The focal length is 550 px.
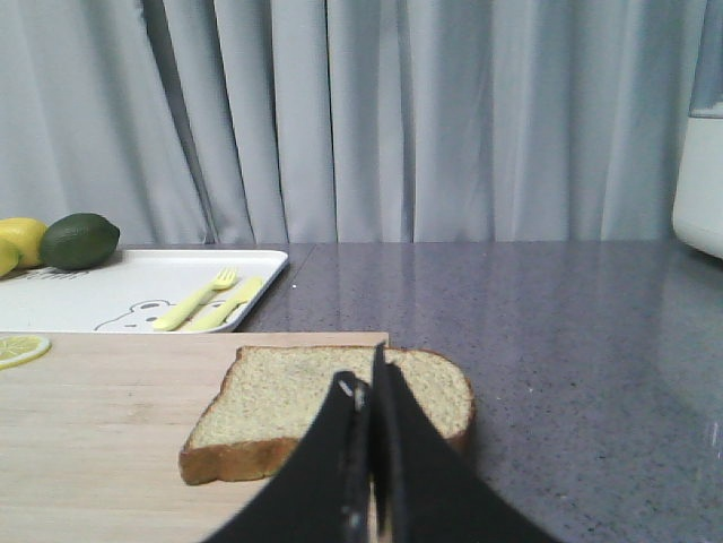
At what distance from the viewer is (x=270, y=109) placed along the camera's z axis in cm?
74.3

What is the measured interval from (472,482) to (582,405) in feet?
1.021

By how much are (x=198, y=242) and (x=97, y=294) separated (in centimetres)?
24.0

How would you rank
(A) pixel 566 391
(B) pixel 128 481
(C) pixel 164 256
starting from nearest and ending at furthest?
1. (B) pixel 128 481
2. (A) pixel 566 391
3. (C) pixel 164 256

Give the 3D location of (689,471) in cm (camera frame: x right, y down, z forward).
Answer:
(16.9, 10.8, 28.6)

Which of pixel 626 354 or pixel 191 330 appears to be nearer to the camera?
pixel 626 354

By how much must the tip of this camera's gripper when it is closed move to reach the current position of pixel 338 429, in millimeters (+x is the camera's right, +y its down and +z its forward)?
(-6, -5, -29)

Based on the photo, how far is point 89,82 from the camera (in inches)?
29.04

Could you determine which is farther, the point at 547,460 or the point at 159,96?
the point at 159,96

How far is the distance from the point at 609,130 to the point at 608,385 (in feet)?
1.426

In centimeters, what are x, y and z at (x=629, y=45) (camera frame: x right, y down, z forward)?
(31.8, -24.8, 65.6)

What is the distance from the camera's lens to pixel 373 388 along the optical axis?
0.102m

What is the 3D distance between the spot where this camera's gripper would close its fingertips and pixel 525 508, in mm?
186

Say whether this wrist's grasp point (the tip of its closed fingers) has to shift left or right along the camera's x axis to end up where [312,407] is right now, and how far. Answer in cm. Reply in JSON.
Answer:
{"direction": "left", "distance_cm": 2.7}

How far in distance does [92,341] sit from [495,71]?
0.547 m

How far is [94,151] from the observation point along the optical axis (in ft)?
2.564

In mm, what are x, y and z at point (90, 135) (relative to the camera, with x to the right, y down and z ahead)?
(-369, -170, 774)

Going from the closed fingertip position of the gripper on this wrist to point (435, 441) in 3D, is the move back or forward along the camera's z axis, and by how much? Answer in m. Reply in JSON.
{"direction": "back", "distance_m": 0.033}

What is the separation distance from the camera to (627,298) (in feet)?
1.775

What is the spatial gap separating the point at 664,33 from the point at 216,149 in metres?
0.573

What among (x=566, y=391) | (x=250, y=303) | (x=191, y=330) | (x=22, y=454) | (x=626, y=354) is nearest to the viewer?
(x=22, y=454)

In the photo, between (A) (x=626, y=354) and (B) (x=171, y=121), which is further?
(B) (x=171, y=121)

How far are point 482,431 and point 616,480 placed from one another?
73mm

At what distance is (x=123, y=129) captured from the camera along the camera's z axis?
0.772 metres

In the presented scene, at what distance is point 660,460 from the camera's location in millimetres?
295

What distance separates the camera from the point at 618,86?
2.226 ft

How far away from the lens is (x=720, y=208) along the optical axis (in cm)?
57.8
